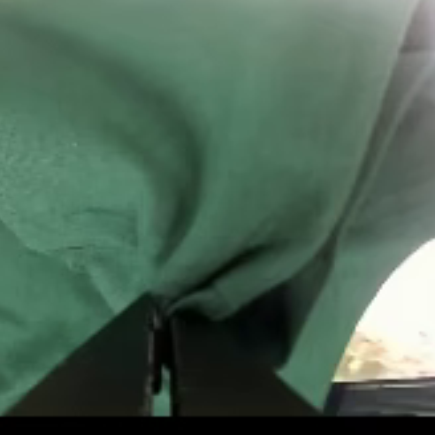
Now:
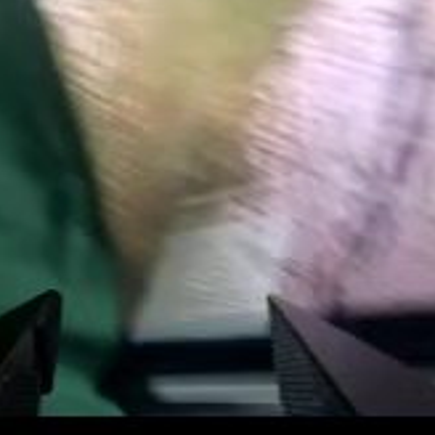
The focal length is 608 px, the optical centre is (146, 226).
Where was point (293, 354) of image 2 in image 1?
on the gripper
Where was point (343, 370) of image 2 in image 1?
on the gripper
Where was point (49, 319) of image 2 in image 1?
on the gripper
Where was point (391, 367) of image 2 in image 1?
on the gripper
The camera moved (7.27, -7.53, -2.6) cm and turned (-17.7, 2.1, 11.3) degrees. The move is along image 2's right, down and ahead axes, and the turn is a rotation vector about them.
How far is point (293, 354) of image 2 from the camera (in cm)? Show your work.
Match in image 1: it moves with the camera, so can't triangulate
Depth ≈ 14.2 cm
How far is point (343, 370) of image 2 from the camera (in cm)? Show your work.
Match in image 1: it moves with the camera, so can't triangulate
Depth ≈ 11.8 cm
